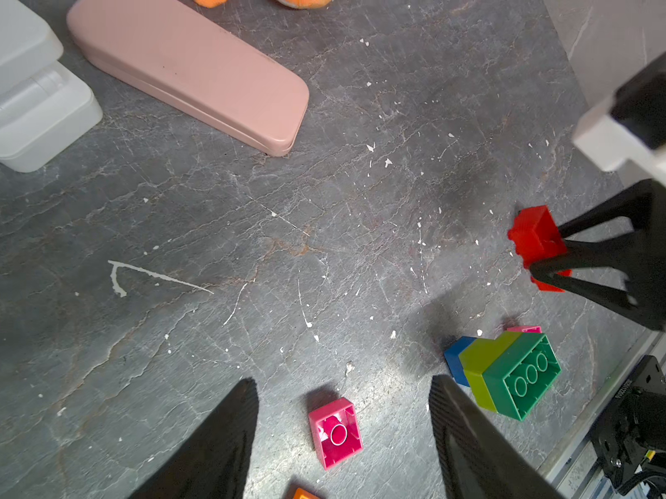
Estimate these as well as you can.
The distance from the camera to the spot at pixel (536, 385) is 9 inches.
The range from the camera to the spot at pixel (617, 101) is 5 inches.
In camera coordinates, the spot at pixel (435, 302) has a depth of 11 inches.
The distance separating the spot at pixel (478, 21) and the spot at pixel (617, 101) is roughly 15 inches.
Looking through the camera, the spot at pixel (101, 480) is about 7 inches away.
